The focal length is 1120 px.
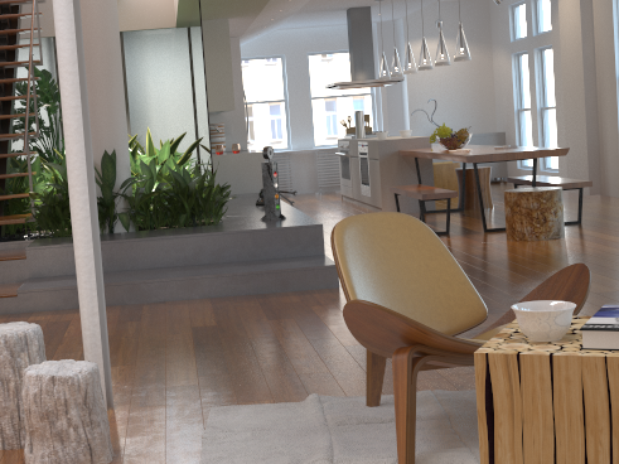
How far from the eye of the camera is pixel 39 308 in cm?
712

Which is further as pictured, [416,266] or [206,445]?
[416,266]

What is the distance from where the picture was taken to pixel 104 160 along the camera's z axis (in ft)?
26.7

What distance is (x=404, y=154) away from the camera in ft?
40.6

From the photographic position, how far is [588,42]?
13154 millimetres

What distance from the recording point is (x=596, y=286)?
6762mm

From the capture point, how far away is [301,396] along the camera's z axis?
450cm

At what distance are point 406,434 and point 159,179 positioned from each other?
5.50m

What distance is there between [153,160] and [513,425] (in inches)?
243

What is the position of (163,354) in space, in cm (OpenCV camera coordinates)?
(-72, 61, 549)

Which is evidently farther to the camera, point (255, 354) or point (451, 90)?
point (451, 90)

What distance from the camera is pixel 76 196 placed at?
433 cm

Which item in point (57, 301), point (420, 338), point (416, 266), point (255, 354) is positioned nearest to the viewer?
point (420, 338)

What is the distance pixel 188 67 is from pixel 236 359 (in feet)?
25.7

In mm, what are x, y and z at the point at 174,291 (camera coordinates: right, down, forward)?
(-877, 389, 7222)

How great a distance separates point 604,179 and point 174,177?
252 inches

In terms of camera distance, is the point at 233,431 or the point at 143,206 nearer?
the point at 233,431

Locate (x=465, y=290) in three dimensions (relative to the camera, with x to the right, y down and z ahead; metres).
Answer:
(0.56, 0.21, 4.09)

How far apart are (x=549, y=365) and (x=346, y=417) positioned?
4.96 feet

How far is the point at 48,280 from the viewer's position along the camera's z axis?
24.6ft

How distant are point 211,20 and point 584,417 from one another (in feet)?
32.3

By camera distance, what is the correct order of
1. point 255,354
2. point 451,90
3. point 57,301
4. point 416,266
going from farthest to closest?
point 451,90, point 57,301, point 255,354, point 416,266

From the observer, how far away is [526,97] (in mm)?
16017
